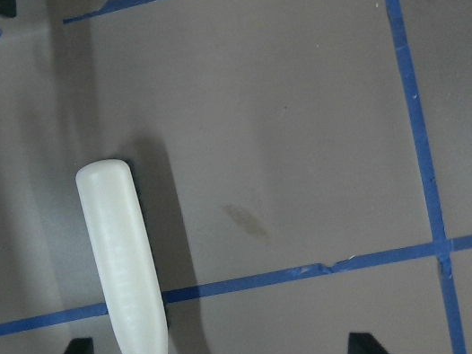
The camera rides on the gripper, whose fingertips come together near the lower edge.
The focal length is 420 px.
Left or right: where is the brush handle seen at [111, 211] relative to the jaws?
Left.
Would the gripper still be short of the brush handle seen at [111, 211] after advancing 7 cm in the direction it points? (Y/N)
Y.
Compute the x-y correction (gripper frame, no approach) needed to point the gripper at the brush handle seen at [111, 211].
Left: 6.3 cm; up: 3.2 cm.
